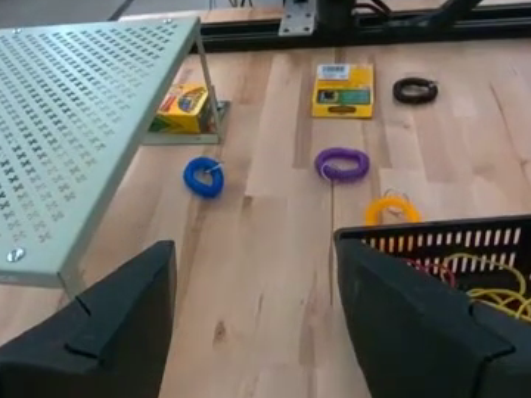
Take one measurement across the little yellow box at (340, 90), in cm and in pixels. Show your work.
Actual size ≈ 7.0 cm
Edge pixels: (315, 90), (372, 91)
Size in pixels = √((372 − 315)² + (91 − 90)²) = 57 px
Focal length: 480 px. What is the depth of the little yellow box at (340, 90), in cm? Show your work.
Distance from the camera = focal length × actual size / size in pixels = 480 × 7.0 / 57 = 58.9 cm
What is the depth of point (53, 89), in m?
0.394
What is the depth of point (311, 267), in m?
0.405
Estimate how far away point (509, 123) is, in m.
0.512
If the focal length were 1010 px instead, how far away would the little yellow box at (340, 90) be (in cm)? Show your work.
Distance from the camera = focal length × actual size / size in pixels = 1010 × 7.0 / 57 = 124.0 cm
